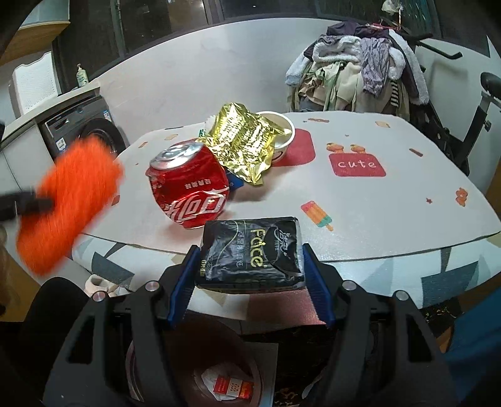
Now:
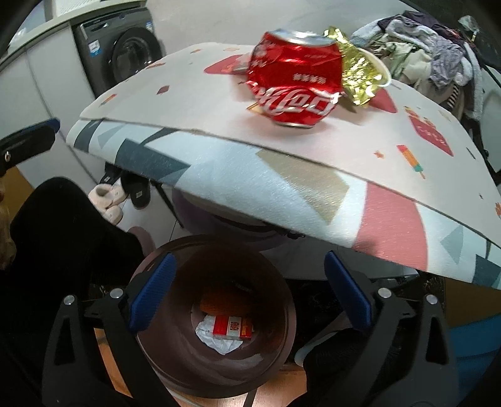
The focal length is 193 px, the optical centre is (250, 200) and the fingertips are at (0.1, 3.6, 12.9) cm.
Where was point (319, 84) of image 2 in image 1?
[208, 184]
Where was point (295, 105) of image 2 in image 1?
[190, 213]
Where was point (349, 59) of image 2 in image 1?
[242, 135]
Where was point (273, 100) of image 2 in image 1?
[175, 213]
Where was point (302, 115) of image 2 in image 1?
[199, 218]
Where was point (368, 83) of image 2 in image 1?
[264, 152]
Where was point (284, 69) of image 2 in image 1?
[175, 185]
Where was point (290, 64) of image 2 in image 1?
[177, 180]
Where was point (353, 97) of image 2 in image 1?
[247, 179]
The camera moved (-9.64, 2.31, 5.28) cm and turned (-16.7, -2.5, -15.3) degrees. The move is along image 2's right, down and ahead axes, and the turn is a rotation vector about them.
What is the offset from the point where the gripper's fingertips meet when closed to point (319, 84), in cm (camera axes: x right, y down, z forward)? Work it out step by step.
Same point in image 1: (208, 184)
Lens distortion: too large to triangulate
Depth ≈ 15.8 cm
Right of the camera ≈ 6.9 cm
Down from the camera ≈ -11.6 cm
Offset = (right, down, depth) − fingertips = (6.9, -11.6, 15.8) − (0.1, 3.6, 12.9) = (6.8, -15.2, 2.9) cm
Is that point where the fingertips would close? no
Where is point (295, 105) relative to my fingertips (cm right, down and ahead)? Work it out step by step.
Same point in image 1: (190, 213)
Lens distortion: too large to triangulate
Depth ≈ 16.4 cm
Right of the camera ≈ 4.2 cm
Down from the camera ≈ -9.0 cm
Offset = (right, down, depth) − fingertips = (4.2, -9.0, 16.4) − (0.1, 3.6, 12.9) = (4.1, -12.6, 3.5) cm
Is that point where the fingertips would close? no
